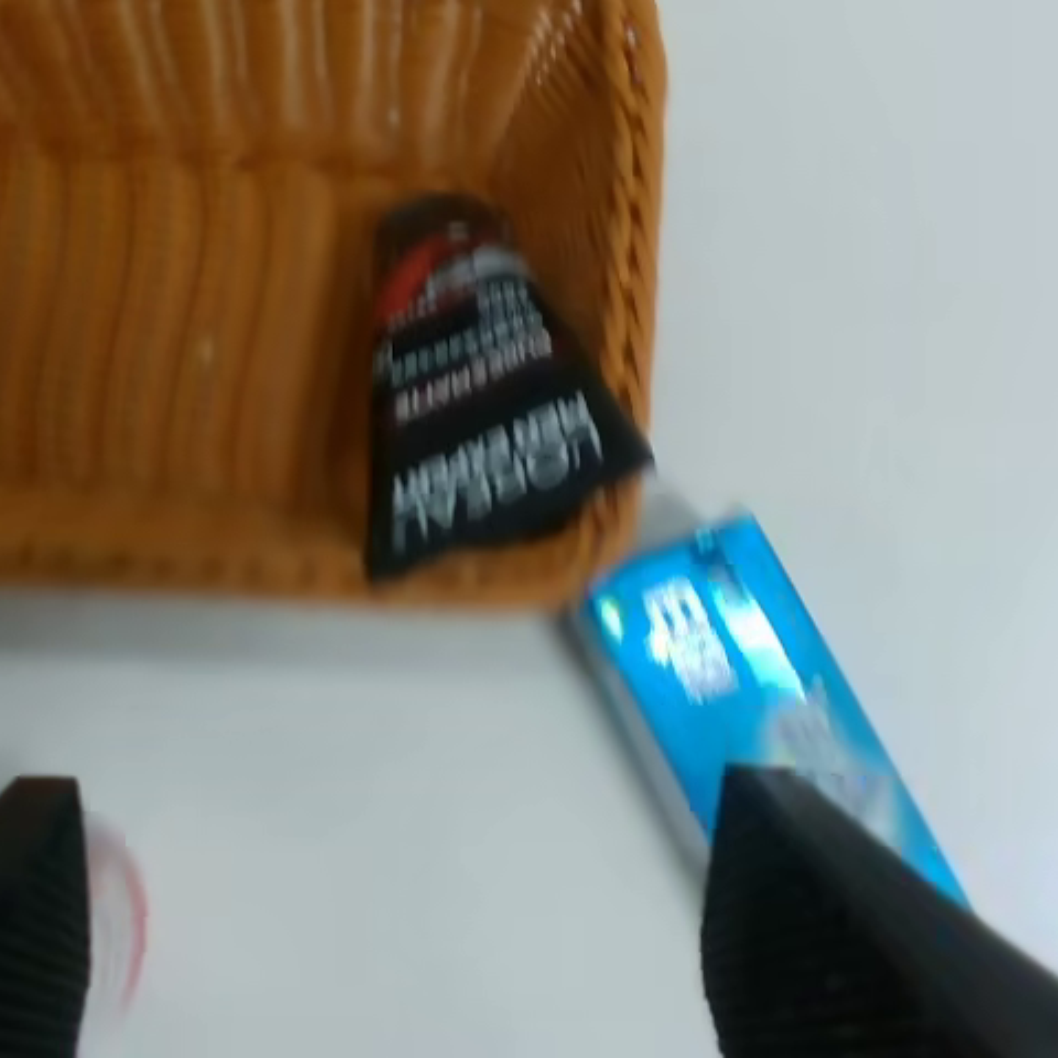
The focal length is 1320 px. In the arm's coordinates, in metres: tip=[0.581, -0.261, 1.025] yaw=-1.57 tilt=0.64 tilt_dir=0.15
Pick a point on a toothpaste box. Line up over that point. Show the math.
Toothpaste box: pixel (717, 671)
Spot straight below the gripper: (492, 867)
Error right in the picture ≈ 0.065 m
Error up in the picture ≈ 0.053 m
Picture right, in the arm's axes = (cos(yaw), sin(yaw)) = (cos(-1.57), sin(-1.57)) = (0.001, -1.000)
Picture up, in the arm's axes = (-sin(yaw), cos(yaw)) = (1.000, 0.001)
Move = error right × picture right + error up × picture up = 0.065 × (0.001, -1.000) + 0.053 × (1.000, 0.001) = (0.053, -0.065) m
Target = tip + move = (0.581, -0.261) + (0.053, -0.065) = (0.634, -0.326) m
Length of the move = √(0.053² + (-0.065)²) = 0.084 m
Lined up already (within 0.02 m)? 0.084 ≥ 0.02, so no
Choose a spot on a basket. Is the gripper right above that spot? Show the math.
Basket: pixel (23, 263)
Spot straight below the gripper: (492, 867)
Error right in the picture ≈ -0.149 m
Error up in the picture ≈ 0.195 m
Picture right, in the arm's axes = (cos(yaw), sin(yaw)) = (cos(-1.57), sin(-1.57)) = (0.001, -1.000)
Picture up, in the arm's axes = (-sin(yaw), cos(yaw)) = (1.000, 0.001)
Move = error right × picture right + error up × picture up = -0.149 × (0.001, -1.000) + 0.195 × (1.000, 0.001) = (0.195, 0.149) m
Target = tip + move = (0.581, -0.261) + (0.195, 0.149) = (0.776, -0.112) m
Length of the move = √(0.195² + 0.149²) = 0.245 m
Lined up (within 0.02 m)? 0.245 ≥ 0.02, so no
